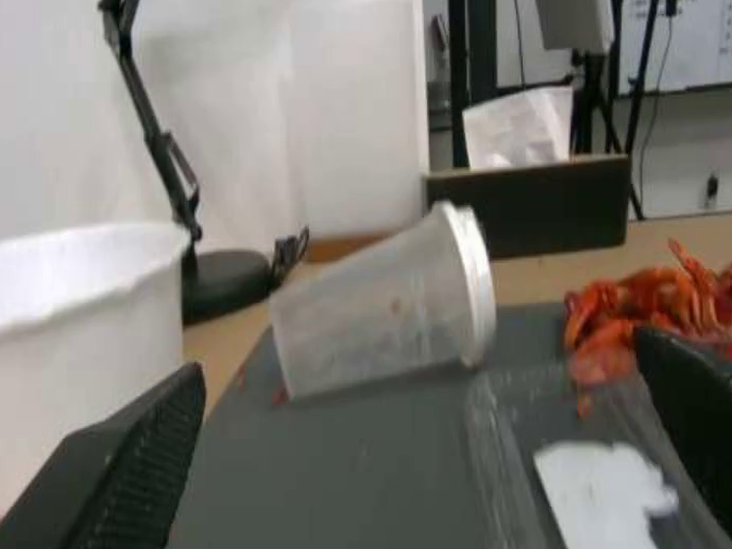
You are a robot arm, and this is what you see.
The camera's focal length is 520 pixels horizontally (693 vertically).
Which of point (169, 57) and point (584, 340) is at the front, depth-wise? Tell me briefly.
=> Point (584, 340) sits closer.
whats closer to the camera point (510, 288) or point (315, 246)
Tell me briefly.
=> Point (510, 288) is in front.
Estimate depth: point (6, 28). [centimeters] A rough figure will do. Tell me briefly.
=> Around 71 cm.
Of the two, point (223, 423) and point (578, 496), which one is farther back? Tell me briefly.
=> Point (223, 423) lies farther out.
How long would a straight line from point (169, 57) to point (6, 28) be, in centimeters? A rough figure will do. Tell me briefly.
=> Roughly 22 cm in a straight line.
